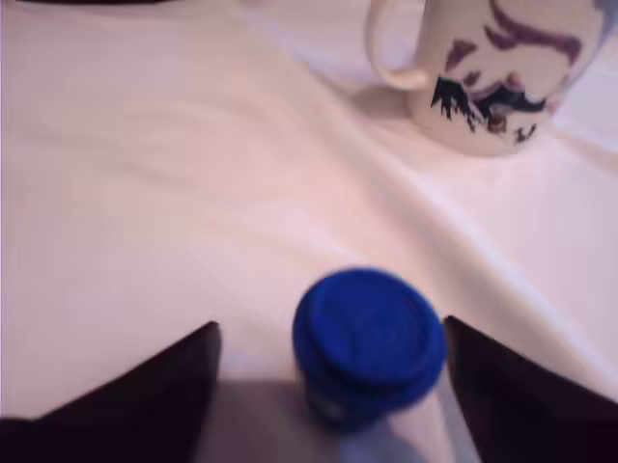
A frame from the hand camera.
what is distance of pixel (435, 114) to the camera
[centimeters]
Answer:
22.4 centimeters
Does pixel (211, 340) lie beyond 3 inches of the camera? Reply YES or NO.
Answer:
YES
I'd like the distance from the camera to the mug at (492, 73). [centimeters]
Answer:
19.4 centimeters
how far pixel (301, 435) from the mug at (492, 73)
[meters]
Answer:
0.167 meters
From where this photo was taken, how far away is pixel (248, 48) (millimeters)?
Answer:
282 millimeters
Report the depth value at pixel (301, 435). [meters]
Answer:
0.130 meters
